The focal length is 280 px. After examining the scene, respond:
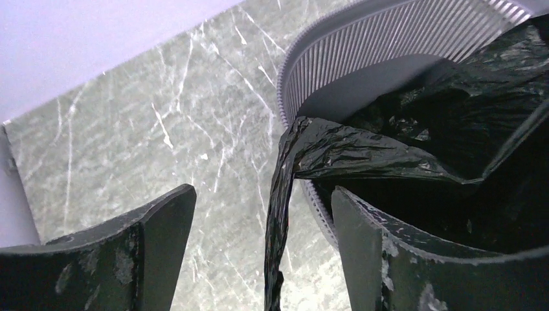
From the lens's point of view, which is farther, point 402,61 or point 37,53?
point 37,53

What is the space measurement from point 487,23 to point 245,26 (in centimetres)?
44.0

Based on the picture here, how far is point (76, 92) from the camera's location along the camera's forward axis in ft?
1.86

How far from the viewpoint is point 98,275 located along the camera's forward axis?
67mm

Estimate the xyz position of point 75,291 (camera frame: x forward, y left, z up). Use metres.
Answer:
(0.060, 0.043, -0.029)

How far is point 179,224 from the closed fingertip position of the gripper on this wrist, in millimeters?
45

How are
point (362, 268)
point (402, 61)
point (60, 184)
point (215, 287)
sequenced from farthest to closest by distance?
point (60, 184), point (215, 287), point (402, 61), point (362, 268)

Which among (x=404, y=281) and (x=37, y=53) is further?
(x=37, y=53)

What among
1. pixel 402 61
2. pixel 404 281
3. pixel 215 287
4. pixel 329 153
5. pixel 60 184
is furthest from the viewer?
pixel 60 184

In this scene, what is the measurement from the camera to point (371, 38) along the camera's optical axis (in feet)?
0.90

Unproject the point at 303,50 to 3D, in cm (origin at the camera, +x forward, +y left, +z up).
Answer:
(23.6, -2.5, 9.0)

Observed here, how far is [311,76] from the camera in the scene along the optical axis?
0.919 ft

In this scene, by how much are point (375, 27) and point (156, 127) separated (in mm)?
426

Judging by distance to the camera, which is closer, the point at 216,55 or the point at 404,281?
the point at 404,281

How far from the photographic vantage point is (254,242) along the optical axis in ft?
1.54

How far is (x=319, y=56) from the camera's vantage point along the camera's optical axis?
0.26 metres

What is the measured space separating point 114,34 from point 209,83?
0.20 metres

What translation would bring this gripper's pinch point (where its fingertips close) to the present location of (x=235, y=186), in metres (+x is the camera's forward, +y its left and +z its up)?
(0.347, 0.062, -0.034)

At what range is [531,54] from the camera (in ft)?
0.73

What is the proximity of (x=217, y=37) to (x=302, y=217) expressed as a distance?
0.40 meters

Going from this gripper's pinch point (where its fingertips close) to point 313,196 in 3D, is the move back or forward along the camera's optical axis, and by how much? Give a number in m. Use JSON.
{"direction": "forward", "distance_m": 0.042}

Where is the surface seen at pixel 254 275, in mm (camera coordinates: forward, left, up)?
(455, 31, -193)

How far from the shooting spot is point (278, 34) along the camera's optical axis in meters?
0.57

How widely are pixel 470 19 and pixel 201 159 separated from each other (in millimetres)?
428

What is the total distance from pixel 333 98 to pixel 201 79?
1.016 ft

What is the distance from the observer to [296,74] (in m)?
0.25

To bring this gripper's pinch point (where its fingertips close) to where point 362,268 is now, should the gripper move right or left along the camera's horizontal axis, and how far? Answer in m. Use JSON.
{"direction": "right", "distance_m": 0.037}
